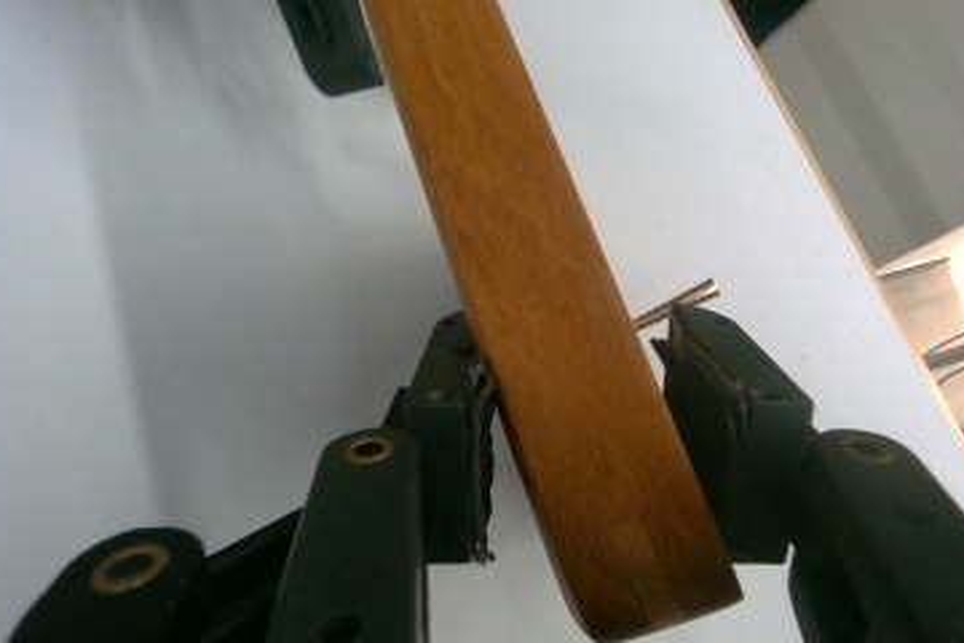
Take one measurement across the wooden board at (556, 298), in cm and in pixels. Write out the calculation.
Actual size ≈ 2.2 cm
Opposite edges: (474, 333), (612, 275)
Size in pixels = √((612 − 474)² + (333 − 275)²) = 150 px
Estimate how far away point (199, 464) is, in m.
0.163
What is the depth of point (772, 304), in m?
0.340
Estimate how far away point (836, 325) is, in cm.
36.8
